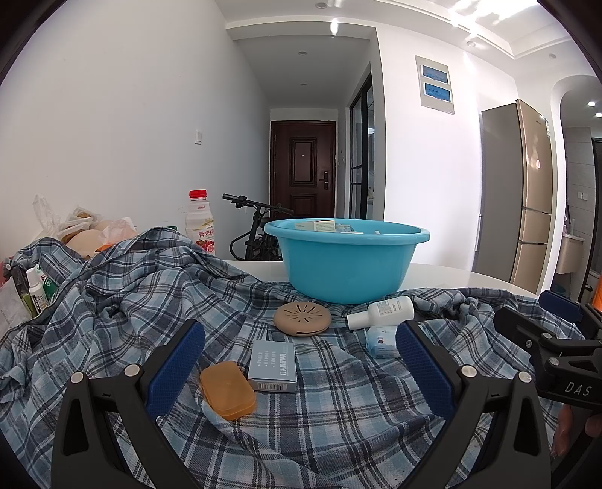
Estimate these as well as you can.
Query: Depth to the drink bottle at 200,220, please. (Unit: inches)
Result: ~18.0 in
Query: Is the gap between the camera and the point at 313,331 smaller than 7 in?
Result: No
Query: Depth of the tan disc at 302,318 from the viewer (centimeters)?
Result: ~30.6 cm
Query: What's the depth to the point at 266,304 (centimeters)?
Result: ~37.1 cm
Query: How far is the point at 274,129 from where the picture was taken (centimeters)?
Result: ~385.0 cm
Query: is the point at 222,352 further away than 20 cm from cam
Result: Yes
